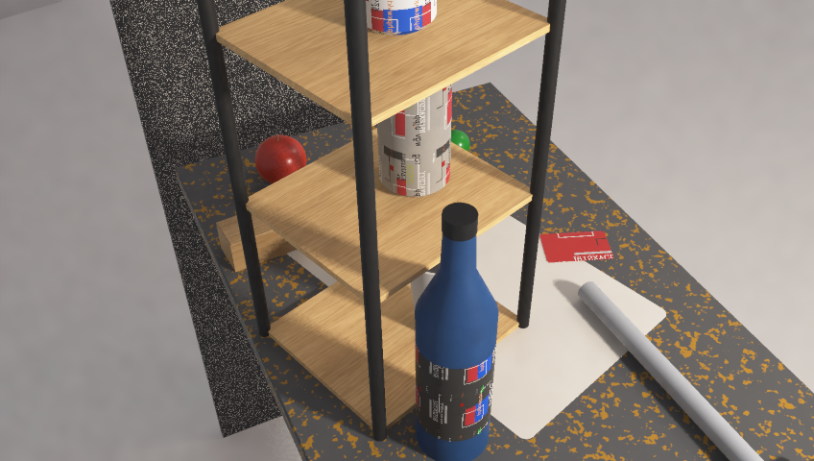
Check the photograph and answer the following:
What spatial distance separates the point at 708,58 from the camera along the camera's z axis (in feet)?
10.826

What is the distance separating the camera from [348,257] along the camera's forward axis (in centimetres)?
82.1

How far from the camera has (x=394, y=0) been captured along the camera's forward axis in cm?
72.2

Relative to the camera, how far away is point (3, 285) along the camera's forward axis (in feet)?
7.950

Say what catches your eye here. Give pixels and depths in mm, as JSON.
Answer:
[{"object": "card", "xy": [576, 246], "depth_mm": 1123}]

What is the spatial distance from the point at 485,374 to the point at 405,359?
0.188 metres

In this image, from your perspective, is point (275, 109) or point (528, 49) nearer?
point (275, 109)

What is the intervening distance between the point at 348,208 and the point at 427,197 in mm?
82

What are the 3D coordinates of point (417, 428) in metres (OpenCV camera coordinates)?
(0.010, 0.204, 0.891)

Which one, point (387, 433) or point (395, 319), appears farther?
point (395, 319)

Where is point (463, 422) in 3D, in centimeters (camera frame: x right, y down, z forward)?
(5.4, 18.4, 83.5)

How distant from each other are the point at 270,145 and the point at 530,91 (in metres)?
2.084

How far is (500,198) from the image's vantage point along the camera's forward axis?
0.885 metres

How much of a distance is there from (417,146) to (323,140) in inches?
19.46

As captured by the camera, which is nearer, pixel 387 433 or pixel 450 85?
pixel 450 85

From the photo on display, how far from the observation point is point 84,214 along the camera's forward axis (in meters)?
2.651

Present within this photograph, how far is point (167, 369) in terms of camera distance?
2189 millimetres

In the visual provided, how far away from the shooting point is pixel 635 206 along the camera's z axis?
2.643 m
